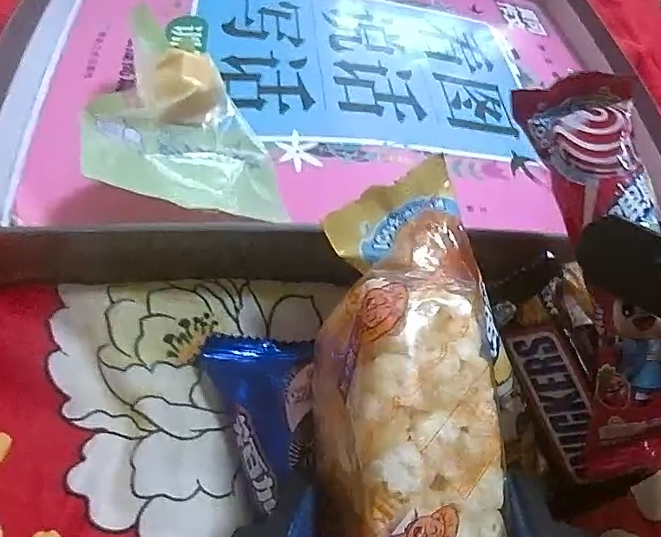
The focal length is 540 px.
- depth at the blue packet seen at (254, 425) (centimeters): 13.7
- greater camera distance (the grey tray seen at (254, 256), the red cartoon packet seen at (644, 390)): grey tray
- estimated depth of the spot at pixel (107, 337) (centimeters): 14.7
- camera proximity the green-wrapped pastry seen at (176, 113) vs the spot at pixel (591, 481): spot at pixel (591, 481)
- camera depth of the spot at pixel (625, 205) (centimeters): 12.6
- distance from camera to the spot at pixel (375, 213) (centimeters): 13.9
